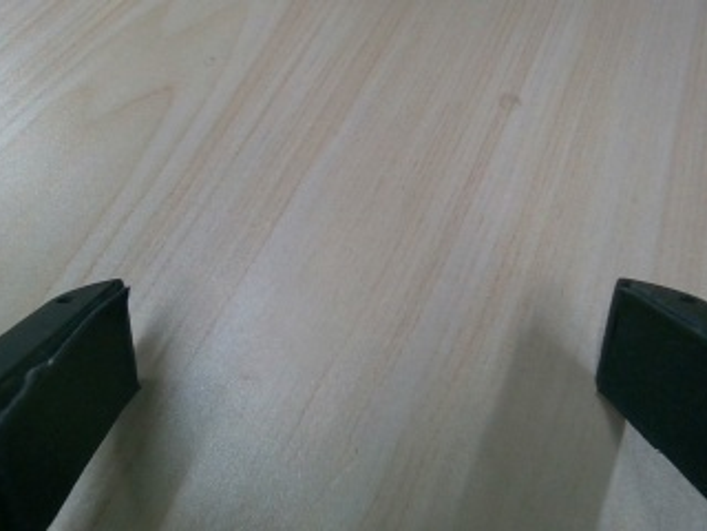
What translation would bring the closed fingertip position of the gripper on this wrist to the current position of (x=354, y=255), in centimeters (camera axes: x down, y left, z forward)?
(-1.0, 0.1, -0.5)

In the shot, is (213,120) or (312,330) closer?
(312,330)

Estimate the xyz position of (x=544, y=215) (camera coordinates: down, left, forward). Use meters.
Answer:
(-0.012, -0.045, 0.117)

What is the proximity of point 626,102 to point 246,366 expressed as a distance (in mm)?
123

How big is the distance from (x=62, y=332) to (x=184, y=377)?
0.03 meters

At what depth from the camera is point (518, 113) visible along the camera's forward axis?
13.2 centimetres

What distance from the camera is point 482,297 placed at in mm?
106

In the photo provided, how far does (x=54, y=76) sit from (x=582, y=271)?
0.15 metres

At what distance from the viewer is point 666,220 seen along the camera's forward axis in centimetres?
11.9

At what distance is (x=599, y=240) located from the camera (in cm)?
11.5

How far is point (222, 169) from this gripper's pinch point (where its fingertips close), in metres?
0.05

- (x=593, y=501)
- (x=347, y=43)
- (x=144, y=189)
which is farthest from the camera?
(x=347, y=43)

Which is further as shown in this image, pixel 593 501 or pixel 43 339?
pixel 593 501

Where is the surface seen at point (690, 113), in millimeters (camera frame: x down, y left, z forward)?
(-41, -91, 136)

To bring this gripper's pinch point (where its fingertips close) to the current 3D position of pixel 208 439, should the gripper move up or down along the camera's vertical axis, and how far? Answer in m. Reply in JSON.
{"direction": "down", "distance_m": 0.026}

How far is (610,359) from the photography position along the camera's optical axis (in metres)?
0.09

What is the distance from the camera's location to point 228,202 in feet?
0.37

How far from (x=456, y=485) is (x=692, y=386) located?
0.04 m

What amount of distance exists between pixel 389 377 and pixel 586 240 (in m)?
0.06

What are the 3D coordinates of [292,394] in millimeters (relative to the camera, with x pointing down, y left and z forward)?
(26, 12, 94)

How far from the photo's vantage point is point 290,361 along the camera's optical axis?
3.83 inches

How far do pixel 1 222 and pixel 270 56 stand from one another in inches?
3.30

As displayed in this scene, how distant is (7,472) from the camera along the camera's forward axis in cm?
5.3

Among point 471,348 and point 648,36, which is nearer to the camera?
point 471,348

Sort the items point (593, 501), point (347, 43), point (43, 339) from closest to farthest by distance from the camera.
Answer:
point (43, 339) < point (593, 501) < point (347, 43)

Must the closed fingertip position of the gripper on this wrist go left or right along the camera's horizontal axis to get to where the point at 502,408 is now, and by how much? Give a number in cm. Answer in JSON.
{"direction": "right", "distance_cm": 2.8}

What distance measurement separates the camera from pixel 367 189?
118mm
